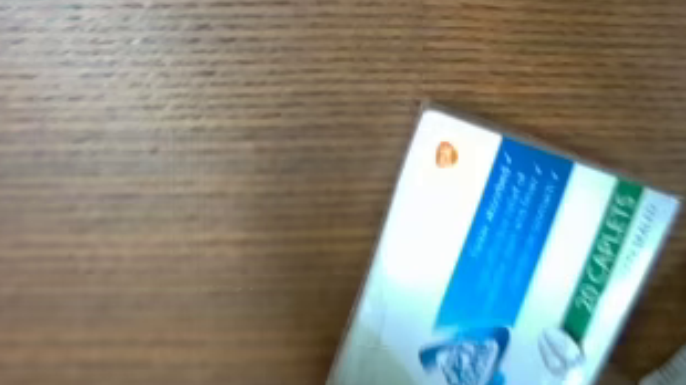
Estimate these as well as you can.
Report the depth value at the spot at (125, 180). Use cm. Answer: 16.4 centimeters
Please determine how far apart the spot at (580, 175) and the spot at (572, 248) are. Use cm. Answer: 1.6 centimeters
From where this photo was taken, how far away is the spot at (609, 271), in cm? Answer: 15.6 centimeters
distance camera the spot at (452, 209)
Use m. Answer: 0.156 meters
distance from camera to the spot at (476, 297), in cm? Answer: 15.8 centimeters
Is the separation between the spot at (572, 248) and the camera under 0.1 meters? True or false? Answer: false
